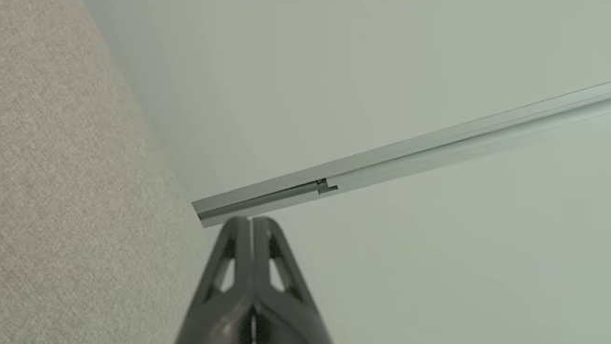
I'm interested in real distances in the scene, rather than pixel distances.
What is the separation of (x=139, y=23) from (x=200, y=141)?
198mm

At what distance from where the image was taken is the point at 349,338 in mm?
980

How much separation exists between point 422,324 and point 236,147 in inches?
21.14

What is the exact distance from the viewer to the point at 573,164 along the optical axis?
775mm

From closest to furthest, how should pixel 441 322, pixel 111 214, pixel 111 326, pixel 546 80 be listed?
pixel 111 326 < pixel 111 214 < pixel 546 80 < pixel 441 322

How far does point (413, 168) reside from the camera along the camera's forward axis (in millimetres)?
775

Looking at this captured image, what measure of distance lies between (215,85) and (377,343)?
2.112 feet

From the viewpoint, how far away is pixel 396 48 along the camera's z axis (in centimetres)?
66.0

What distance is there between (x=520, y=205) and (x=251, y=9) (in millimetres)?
547

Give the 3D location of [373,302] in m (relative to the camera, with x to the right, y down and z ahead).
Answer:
(0.129, 0.254, 0.930)

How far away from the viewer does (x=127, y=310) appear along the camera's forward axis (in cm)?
27.9

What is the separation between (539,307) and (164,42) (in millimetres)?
837

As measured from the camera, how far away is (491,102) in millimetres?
713

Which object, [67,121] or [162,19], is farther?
[162,19]

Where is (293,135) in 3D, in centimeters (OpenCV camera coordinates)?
(-2.1, -5.6, 72.6)

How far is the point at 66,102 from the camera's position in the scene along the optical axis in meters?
0.279

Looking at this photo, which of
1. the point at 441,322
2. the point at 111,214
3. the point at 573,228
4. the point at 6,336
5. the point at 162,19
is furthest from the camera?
the point at 441,322

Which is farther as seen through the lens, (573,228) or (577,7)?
(573,228)

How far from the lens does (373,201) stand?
2.650 ft

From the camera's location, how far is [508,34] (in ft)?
2.152

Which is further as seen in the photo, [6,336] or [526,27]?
[526,27]

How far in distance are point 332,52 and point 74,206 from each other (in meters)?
0.477

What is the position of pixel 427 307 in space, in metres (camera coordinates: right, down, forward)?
(0.235, 0.265, 0.939)
